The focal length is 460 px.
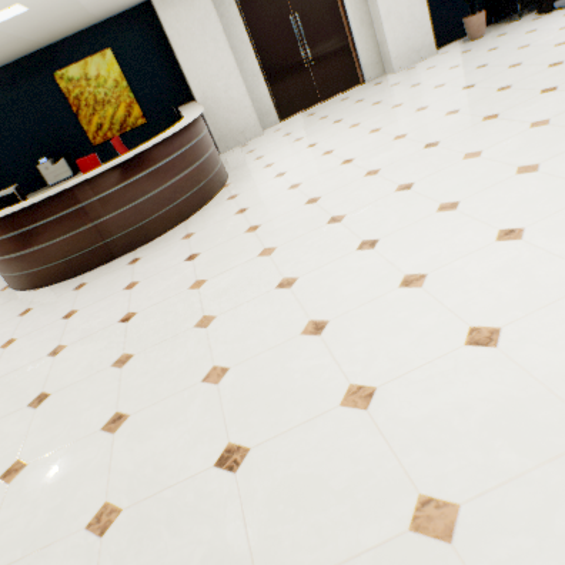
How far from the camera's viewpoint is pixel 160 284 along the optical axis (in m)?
4.76

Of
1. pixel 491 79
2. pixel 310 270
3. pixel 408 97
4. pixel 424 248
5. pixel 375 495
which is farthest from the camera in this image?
pixel 408 97

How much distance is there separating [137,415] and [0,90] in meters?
8.08

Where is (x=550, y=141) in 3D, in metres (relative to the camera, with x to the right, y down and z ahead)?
(2.41, -1.27, 4.22)

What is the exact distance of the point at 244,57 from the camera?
357 inches

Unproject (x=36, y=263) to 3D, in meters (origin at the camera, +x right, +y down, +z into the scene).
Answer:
(-3.30, -0.26, 5.96)

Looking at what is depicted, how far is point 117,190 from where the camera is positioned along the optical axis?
573 centimetres

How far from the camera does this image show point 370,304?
10.3ft

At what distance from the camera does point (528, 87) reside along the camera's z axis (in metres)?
5.67

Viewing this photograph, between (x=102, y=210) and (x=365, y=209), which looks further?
(x=102, y=210)

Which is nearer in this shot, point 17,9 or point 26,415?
point 26,415

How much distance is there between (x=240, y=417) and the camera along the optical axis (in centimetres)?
268

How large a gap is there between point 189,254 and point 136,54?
218 inches

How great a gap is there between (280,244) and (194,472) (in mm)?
2518

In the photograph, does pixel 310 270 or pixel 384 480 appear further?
pixel 310 270

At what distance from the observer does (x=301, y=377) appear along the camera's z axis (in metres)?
2.78

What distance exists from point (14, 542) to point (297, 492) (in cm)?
165

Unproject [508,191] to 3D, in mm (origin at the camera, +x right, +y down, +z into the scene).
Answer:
(1805, -731, 3737)

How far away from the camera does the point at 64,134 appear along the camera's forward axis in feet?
28.8

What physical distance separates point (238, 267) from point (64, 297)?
2.55m

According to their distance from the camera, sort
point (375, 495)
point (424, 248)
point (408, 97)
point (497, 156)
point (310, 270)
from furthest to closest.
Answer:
point (408, 97) > point (497, 156) > point (310, 270) > point (424, 248) > point (375, 495)

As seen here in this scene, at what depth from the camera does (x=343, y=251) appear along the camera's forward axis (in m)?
3.91

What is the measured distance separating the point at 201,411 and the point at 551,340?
1978 millimetres
